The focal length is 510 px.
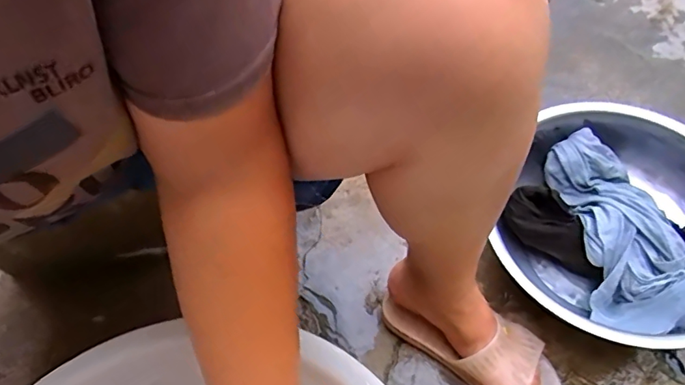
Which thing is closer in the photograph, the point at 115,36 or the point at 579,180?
the point at 115,36

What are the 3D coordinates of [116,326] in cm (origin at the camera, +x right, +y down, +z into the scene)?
(-27.5, 16.6, 65.4)

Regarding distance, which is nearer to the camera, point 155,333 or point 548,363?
point 155,333

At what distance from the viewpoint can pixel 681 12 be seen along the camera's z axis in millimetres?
938

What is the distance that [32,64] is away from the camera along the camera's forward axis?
19.7cm

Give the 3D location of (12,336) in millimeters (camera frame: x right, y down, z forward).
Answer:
(-395, 175, 653)

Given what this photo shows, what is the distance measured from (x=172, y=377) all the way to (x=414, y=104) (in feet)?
1.207

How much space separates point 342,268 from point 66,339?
0.343 metres

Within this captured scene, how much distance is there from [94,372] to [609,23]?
0.990 meters

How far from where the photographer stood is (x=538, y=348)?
1.936 feet

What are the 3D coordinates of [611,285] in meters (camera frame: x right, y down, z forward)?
(0.340, 0.118, 0.605)

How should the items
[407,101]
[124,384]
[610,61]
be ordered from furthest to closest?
[610,61] > [124,384] > [407,101]

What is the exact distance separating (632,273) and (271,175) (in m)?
0.508

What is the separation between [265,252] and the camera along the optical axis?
318 millimetres

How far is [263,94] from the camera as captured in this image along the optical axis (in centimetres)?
27.5

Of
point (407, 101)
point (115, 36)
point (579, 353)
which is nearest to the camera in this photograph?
point (115, 36)

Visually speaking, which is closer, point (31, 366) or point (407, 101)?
point (407, 101)

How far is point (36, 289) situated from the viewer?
0.684 m

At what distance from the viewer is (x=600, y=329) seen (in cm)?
52.3

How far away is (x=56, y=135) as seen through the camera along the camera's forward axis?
0.738 feet

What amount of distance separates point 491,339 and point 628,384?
0.208m

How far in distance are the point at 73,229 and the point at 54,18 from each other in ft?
1.956

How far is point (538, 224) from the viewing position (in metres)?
0.666
